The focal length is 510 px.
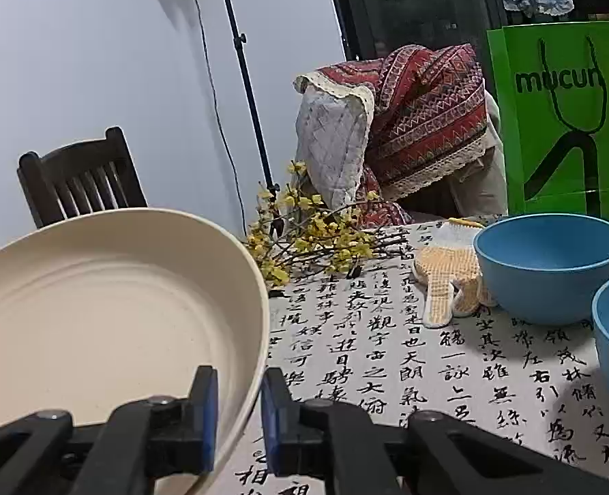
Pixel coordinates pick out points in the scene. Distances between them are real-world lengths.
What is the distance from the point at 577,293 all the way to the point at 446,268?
18.8cm

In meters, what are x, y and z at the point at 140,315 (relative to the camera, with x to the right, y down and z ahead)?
(-0.064, 0.027, 0.191)

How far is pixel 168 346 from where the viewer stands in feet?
0.584

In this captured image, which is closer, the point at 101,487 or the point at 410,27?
the point at 101,487

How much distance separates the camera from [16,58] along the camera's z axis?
972mm

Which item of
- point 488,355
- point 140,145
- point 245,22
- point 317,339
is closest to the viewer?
point 488,355

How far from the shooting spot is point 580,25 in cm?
54.1

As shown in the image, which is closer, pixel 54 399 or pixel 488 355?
pixel 54 399

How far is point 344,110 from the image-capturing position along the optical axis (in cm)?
112.6

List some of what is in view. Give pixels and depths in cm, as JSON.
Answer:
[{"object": "knitted glove", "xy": [448, 279], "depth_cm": 53.2}, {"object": "green bag", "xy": [564, 122], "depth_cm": 57.7}]

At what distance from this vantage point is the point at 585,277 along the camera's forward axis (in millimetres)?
365

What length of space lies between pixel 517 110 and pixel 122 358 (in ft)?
1.902

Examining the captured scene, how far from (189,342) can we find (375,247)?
1.707 ft

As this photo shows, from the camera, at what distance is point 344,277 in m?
0.631

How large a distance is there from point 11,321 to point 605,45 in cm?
69.5

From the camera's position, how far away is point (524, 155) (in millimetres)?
610

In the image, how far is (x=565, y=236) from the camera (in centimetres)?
48.4

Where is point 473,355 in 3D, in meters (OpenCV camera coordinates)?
(0.148, 0.091, 0.415)
